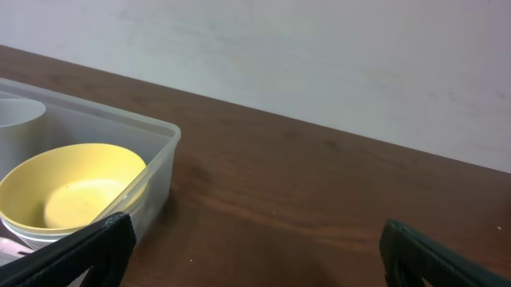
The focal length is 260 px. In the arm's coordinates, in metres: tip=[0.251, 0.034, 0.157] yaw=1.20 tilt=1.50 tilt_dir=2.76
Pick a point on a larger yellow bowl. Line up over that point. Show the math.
Larger yellow bowl: pixel (76, 187)
Where the gripper would land: below the image
Offset right in the image ≈ -0.167 m
Offset up in the image ≈ 0.140 m
Image right, in the arm's axes = (cos(yaw), sin(yaw)) = (cos(1.20), sin(1.20)) = (0.362, 0.932)
Image up, in the arm's axes = (-sin(yaw), cos(yaw)) = (-0.932, 0.362)
Move = offset right × image right + offset up × image up = -0.167 × (0.362, 0.932) + 0.140 × (-0.932, 0.362) = (-0.191, -0.105) m
Goal = tip + move = (0.251, 0.034) + (-0.191, -0.105) = (0.060, -0.071) m
Distance to move = √((-0.191)² + (-0.105)²) = 0.218 m
Lined up already (within 0.02 m)? 0.218 ≥ 0.02, so no
